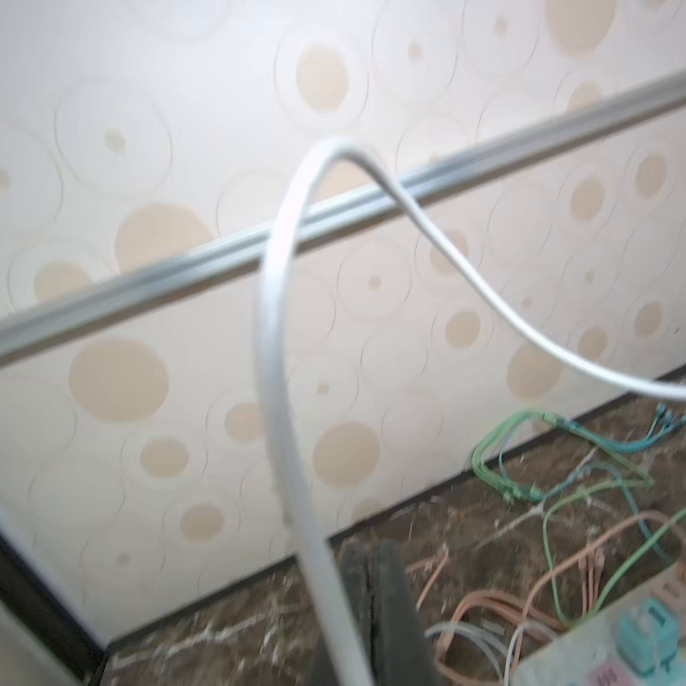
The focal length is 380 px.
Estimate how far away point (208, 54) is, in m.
0.39
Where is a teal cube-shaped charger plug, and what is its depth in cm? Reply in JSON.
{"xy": [646, 632], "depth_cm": 30.7}
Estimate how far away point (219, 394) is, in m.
0.50
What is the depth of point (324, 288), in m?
0.50
